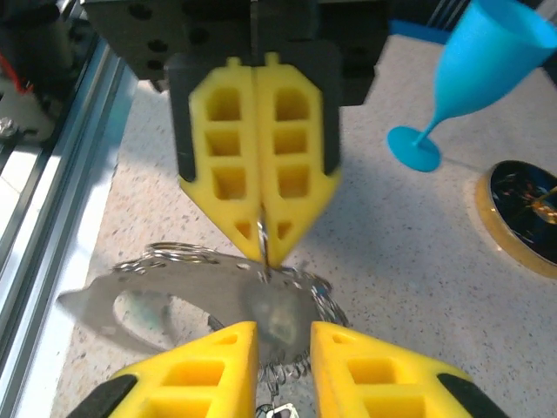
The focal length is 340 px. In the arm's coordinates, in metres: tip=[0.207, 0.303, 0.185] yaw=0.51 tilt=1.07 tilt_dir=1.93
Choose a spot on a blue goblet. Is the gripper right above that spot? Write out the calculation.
Blue goblet: pixel (501, 39)
Where the gripper would land: (219, 399)
Error right in the image ≈ 0.189 m
Error up in the image ≈ 0.247 m
Image right, in the arm's axes = (cos(yaw), sin(yaw)) = (cos(0.51), sin(0.51)) = (0.873, 0.488)
Image up, in the arm's axes = (-sin(yaw), cos(yaw)) = (-0.488, 0.873)
Move = error right × image right + error up × image up = 0.189 × (0.873, 0.488) + 0.247 × (-0.488, 0.873) = (0.044, 0.308) m
Goal = tip + move = (0.207, 0.303) + (0.044, 0.308) = (0.251, 0.611) m
Length of the move = √(0.044² + 0.308²) = 0.311 m
Lined up (within 0.02 m)? 0.311 ≥ 0.02, so no
